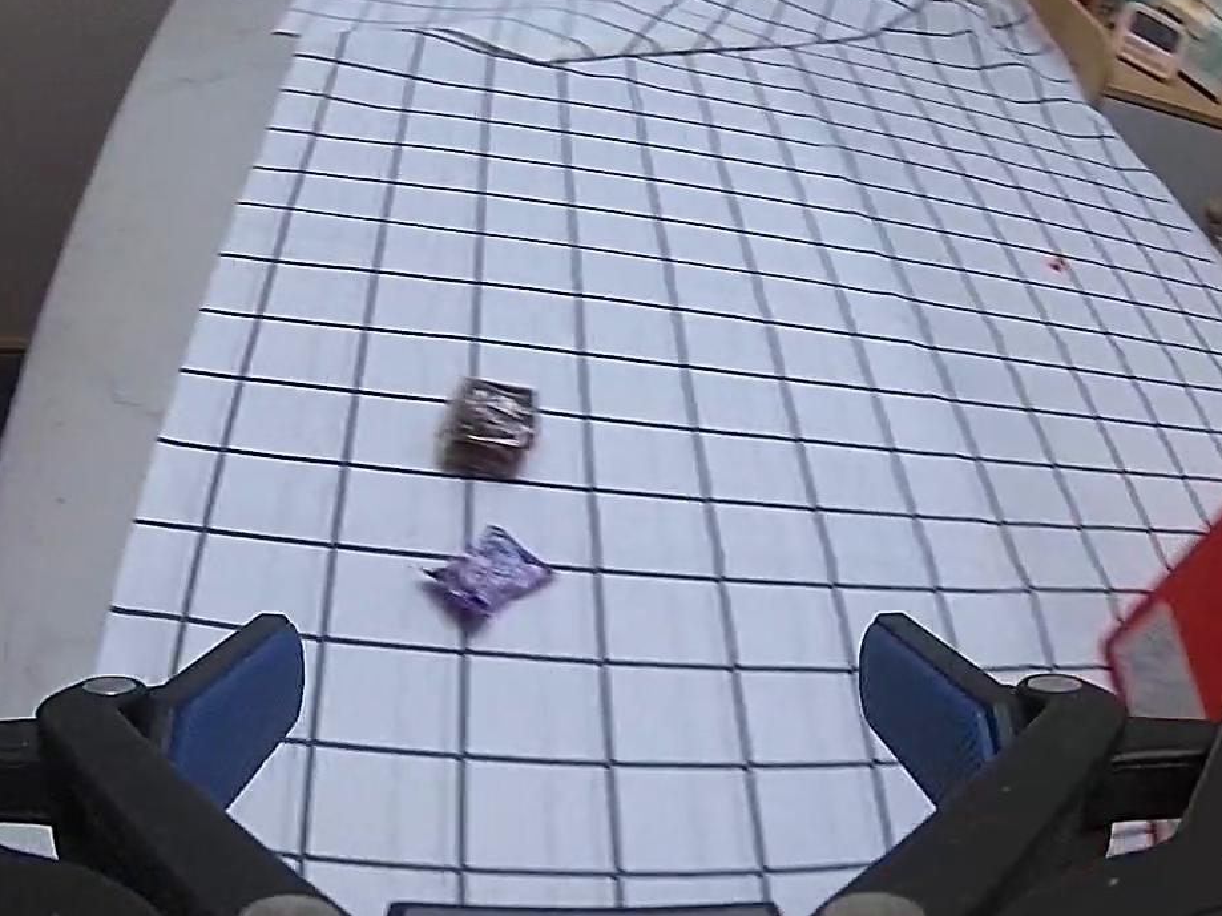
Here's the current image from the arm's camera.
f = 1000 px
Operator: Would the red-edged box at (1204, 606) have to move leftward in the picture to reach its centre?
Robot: yes
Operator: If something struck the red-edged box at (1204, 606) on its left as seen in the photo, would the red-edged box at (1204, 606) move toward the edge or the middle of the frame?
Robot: the edge
